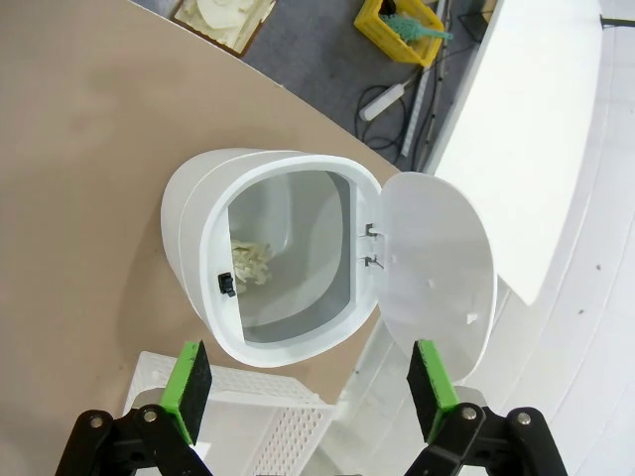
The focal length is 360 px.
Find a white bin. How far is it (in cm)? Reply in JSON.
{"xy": [199, 247], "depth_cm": 17.7}
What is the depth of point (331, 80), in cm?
130.8
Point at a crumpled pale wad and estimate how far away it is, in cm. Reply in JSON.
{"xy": [253, 264], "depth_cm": 34.2}
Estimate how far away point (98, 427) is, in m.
0.077
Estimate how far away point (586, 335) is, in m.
0.949
